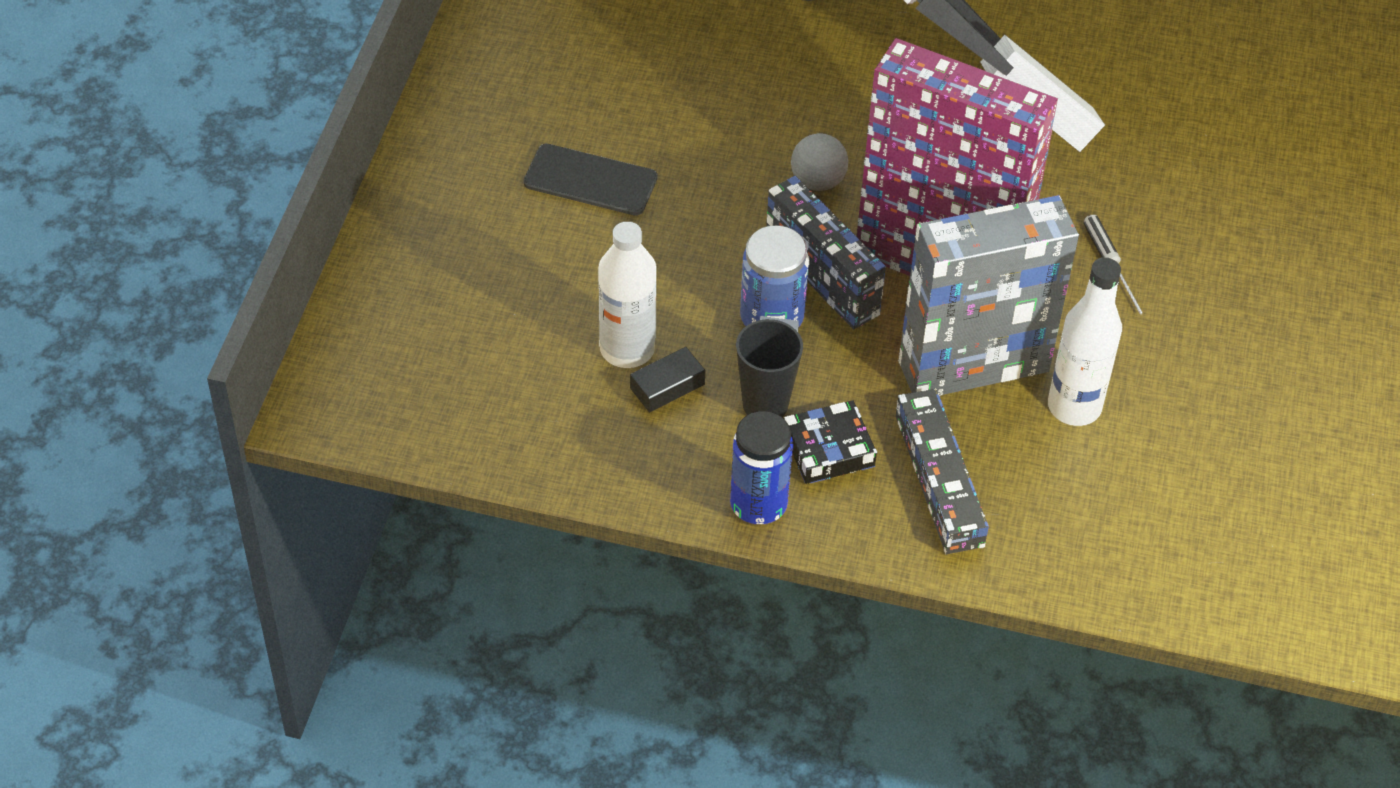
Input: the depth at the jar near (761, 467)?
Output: 8.5 feet.
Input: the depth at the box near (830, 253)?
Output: 9.1 feet.
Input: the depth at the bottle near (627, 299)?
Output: 8.8 feet.
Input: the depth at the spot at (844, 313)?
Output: 9.3 feet.
